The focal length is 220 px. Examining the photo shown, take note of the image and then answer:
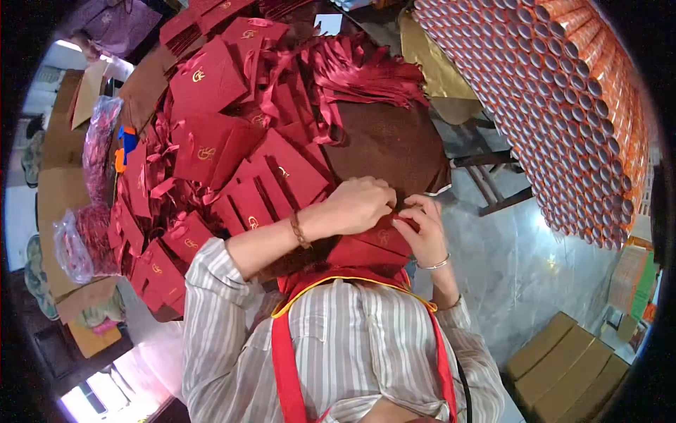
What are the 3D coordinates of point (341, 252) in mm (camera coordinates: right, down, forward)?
(5, 67, 379)

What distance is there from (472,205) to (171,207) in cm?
107.9

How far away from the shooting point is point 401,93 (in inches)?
14.04

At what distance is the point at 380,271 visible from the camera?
39.2 cm

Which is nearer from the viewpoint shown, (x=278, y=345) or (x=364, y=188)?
(x=278, y=345)

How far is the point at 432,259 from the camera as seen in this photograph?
0.31 metres

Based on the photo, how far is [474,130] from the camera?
0.86 m

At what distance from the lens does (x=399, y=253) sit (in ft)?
1.25

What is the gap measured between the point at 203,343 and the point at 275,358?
3.17 inches

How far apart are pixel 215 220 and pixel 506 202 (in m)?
0.96

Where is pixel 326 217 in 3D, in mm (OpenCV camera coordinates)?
(-14, 3, 256)

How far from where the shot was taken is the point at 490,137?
83.0cm

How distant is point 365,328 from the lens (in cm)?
19.3

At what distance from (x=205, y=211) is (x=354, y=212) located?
321 mm

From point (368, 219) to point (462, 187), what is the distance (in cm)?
76.7

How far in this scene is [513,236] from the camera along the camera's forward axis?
33.56 inches

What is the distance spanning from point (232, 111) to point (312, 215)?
224 mm

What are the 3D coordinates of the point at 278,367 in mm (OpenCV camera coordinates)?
(-56, 142, 159)

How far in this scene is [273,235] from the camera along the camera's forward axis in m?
0.25
